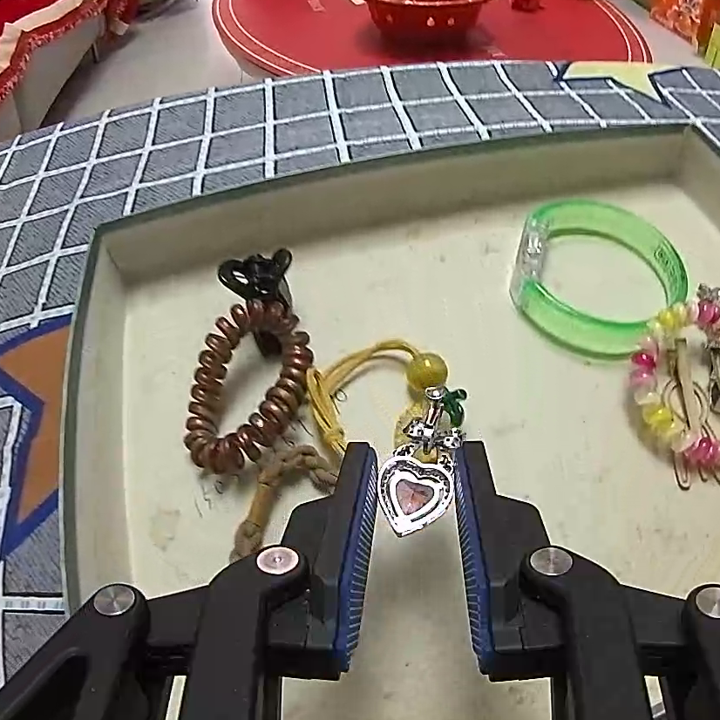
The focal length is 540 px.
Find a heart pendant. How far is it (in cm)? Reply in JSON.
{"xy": [412, 492], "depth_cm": 12.3}
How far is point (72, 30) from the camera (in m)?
1.228
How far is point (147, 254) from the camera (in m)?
0.204
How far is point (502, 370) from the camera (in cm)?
18.7
